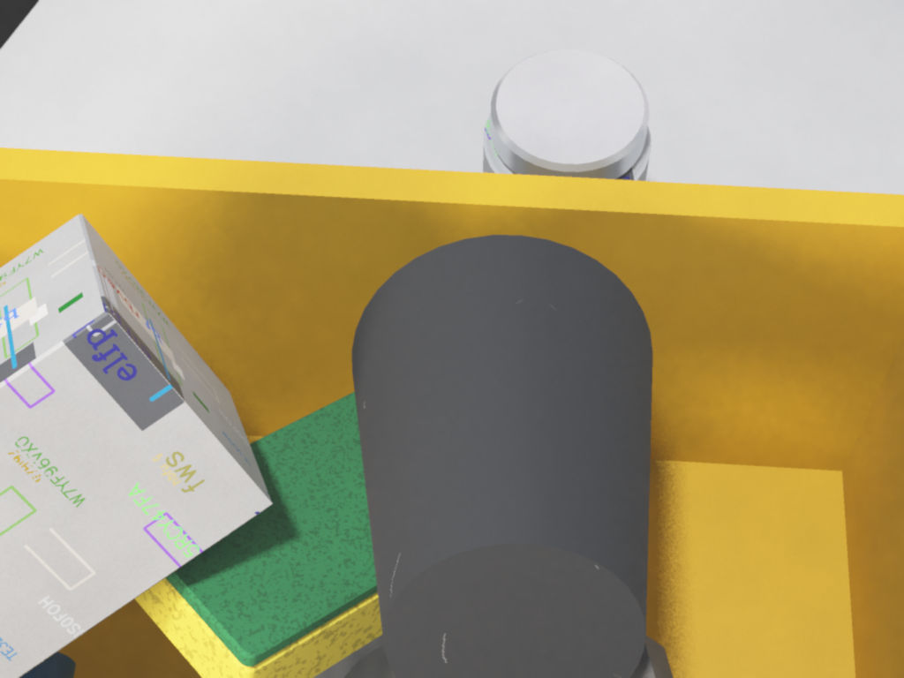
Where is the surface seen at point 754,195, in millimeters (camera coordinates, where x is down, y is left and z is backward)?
(-45, -95, -490)

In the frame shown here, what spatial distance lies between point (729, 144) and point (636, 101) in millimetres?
158

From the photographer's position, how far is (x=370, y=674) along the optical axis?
57.9 centimetres

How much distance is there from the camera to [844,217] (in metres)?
0.485

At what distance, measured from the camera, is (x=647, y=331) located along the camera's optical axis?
460 mm

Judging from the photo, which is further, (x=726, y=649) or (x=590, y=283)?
(x=726, y=649)

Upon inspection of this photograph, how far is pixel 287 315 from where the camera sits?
554mm

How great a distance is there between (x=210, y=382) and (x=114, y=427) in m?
0.060

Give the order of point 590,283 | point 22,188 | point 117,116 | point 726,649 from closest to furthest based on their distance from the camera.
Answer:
point 590,283 < point 22,188 < point 726,649 < point 117,116

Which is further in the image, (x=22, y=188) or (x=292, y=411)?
(x=292, y=411)

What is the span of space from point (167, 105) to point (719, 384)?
0.307 metres

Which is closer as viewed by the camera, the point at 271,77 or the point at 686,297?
the point at 686,297

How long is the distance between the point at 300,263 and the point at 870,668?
0.249 m

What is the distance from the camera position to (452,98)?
2.399ft

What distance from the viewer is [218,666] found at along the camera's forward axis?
45.0cm

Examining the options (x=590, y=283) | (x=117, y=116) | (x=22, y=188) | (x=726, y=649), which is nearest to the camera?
(x=590, y=283)

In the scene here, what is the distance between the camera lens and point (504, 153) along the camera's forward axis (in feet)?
1.861

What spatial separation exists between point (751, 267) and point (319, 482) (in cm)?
15.6

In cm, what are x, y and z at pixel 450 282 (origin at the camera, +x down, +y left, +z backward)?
(-1.6, 0.0, -43.4)

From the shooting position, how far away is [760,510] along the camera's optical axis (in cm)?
61.7

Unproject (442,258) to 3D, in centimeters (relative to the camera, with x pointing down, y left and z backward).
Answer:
(-2.3, 0.3, -44.3)

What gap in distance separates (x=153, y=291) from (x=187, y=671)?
14.6cm

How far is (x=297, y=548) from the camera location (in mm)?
464
